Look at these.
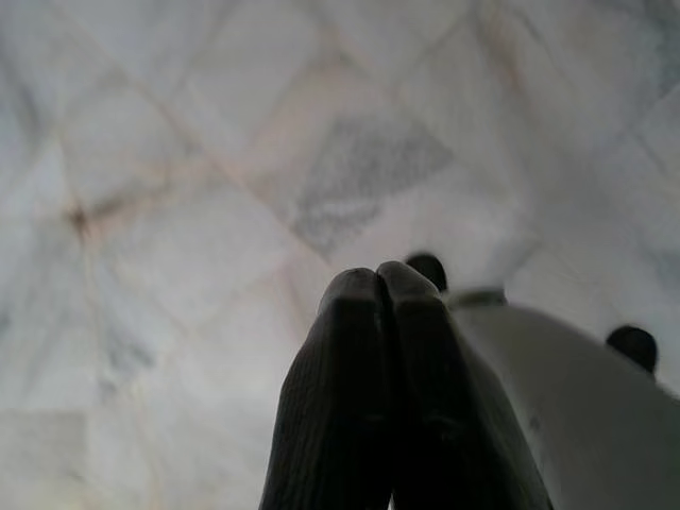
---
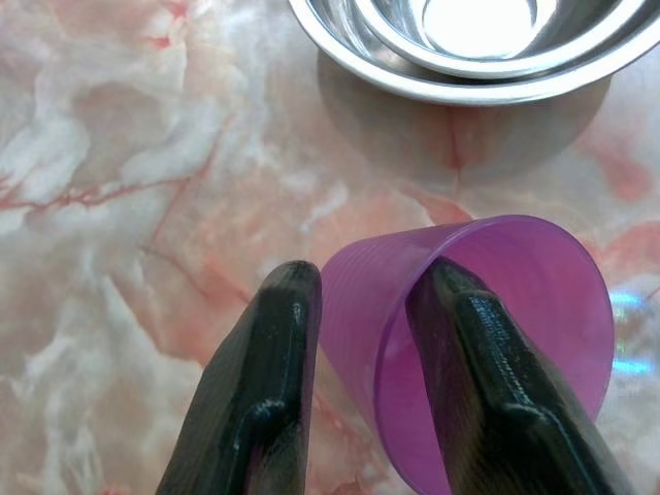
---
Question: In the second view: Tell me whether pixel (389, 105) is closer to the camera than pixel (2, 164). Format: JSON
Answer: {"value": true}

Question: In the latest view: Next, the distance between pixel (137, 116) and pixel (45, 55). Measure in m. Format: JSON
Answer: {"value_m": 0.089}

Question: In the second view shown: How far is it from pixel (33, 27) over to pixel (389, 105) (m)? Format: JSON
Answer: {"value_m": 0.243}

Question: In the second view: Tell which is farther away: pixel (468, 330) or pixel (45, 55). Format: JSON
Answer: {"value": "pixel (45, 55)"}

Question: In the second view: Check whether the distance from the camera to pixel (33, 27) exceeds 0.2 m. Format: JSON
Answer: {"value": true}

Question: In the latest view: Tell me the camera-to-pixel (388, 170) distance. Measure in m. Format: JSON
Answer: {"value_m": 0.195}

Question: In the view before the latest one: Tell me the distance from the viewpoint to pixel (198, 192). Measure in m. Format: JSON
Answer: {"value_m": 0.676}

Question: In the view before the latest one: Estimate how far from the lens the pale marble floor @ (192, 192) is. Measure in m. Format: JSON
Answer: {"value_m": 0.677}

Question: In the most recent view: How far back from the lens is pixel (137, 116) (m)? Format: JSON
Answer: {"value_m": 0.236}

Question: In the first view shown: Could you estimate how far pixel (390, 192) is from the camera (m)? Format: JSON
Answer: {"value_m": 0.641}

